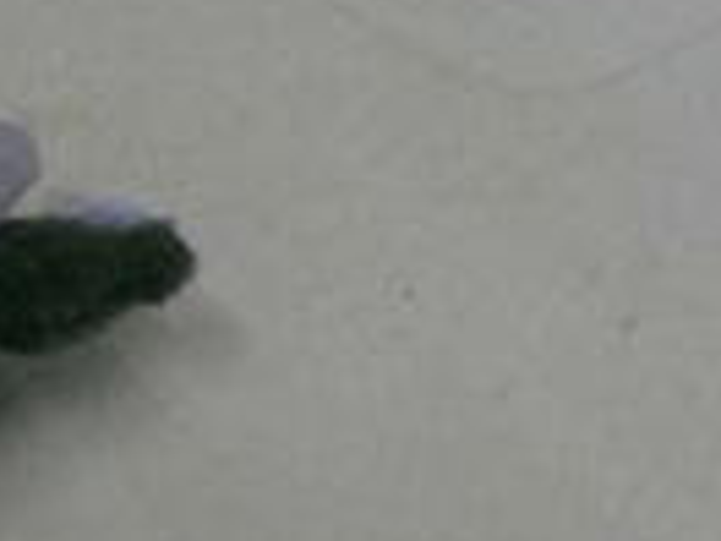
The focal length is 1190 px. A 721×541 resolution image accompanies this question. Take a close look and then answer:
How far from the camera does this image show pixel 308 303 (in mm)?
238

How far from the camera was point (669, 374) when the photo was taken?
8.77 inches

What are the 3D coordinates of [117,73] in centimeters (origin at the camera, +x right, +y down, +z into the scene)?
(-6.1, -4.9, 30.2)

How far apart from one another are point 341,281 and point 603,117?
83mm

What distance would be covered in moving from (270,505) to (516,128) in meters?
0.120

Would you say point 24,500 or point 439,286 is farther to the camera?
point 439,286

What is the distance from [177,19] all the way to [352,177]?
0.272 ft

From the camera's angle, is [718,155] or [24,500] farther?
[718,155]

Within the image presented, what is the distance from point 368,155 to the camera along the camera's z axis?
0.274m

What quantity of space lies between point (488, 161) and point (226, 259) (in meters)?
0.065

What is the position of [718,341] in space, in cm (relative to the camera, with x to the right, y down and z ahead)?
(6.8, 1.4, 22.9)

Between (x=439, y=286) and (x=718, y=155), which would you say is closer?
(x=439, y=286)

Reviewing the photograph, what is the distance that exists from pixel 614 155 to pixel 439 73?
0.050 meters

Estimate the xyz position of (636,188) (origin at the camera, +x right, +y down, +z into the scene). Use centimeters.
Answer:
(6.0, -1.7, 26.5)

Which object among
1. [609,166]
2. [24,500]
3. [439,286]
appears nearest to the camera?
[24,500]

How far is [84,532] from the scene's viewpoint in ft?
0.647

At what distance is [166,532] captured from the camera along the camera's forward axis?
7.75 inches

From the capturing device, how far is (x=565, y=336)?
0.230 meters

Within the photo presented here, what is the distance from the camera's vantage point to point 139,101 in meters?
0.293

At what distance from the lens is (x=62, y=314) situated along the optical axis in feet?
0.664

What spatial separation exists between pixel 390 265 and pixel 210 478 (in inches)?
2.52

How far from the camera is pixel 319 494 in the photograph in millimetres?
202

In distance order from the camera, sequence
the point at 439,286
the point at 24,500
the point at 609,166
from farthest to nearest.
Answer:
the point at 609,166
the point at 439,286
the point at 24,500
